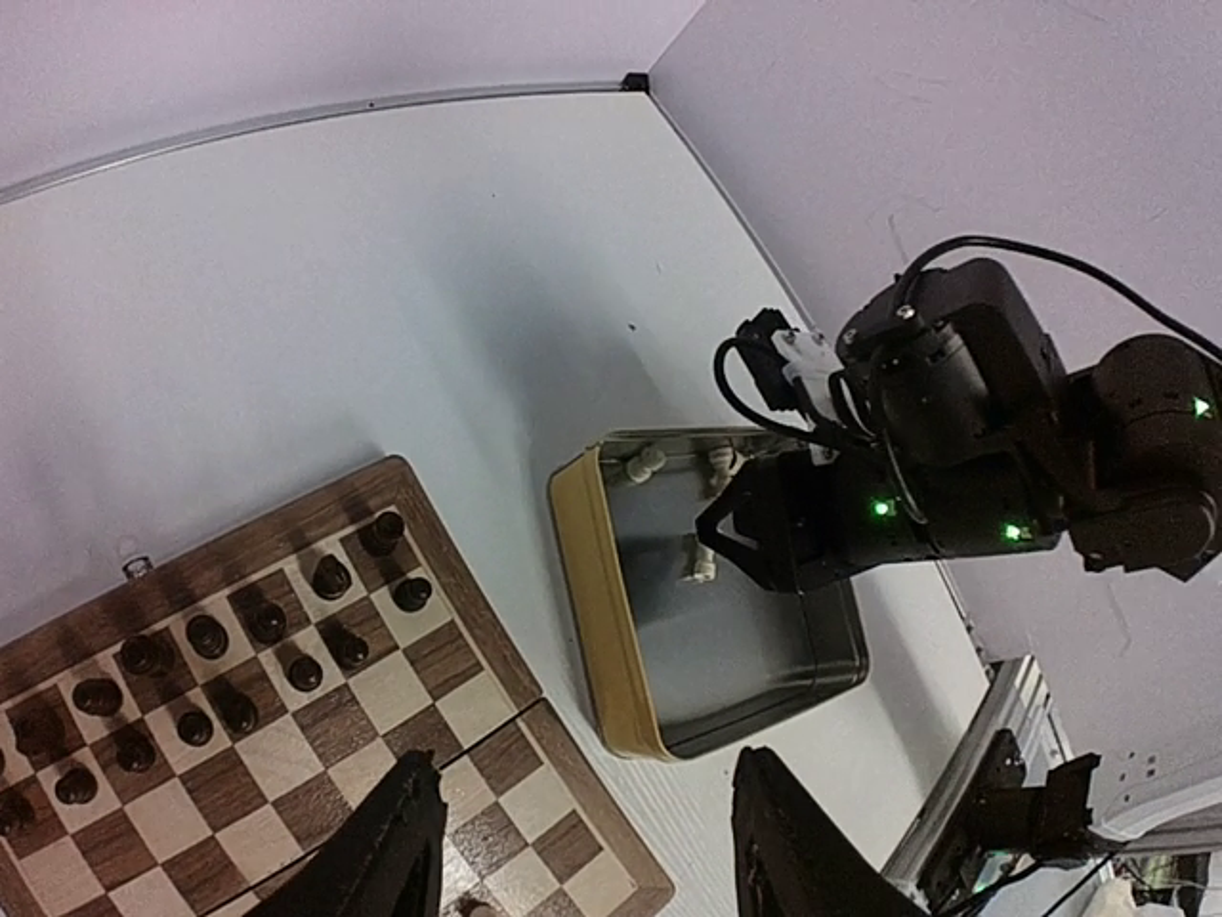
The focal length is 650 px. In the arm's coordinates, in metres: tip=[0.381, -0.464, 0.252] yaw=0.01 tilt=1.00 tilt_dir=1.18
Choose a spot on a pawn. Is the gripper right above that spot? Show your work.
Pawn: pixel (100, 698)
Going straight down, the gripper lands at: (347, 741)
Gap right in the image ≈ -0.113 m
Gap up in the image ≈ 0.002 m
Image right, in the arm's axes = (cos(yaw), sin(yaw)) = (cos(0.01), sin(0.01)) = (1.000, 0.010)
Image up, in the arm's axes = (-sin(yaw), cos(yaw)) = (-0.010, 1.000)
Move = gap right × image right + gap up × image up = -0.113 × (1.000, 0.010) + 0.002 × (-0.010, 1.000) = (-0.113, 0.001) m
Target = tip + move = (0.381, -0.464) + (-0.113, 0.001) = (0.268, -0.463) m
Distance to move = √((-0.113)² + 0.001²) = 0.113 m
Lined up (within 0.02 m)? 0.113 ≥ 0.02, so no
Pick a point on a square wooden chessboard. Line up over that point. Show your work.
Square wooden chessboard: pixel (197, 831)
Going straight down, the gripper lands at: (347, 741)
Gap right in the image ≈ -0.065 m
Gap up in the image ≈ -0.049 m
Image right, in the arm's axes = (cos(yaw), sin(yaw)) = (cos(0.01), sin(0.01)) = (1.000, 0.010)
Image up, in the arm's axes = (-sin(yaw), cos(yaw)) = (-0.010, 1.000)
Move = gap right × image right + gap up × image up = -0.065 × (1.000, 0.010) + (-0.049) × (-0.010, 1.000) = (-0.065, -0.050) m
Target = tip + move = (0.381, -0.464) + (-0.065, -0.050) = (0.316, -0.514) m
Distance to move = √((-0.065)² + (-0.050)²) = 0.082 m
Lined up before moving (within 0.02 m)? 0.082 ≥ 0.02, so no
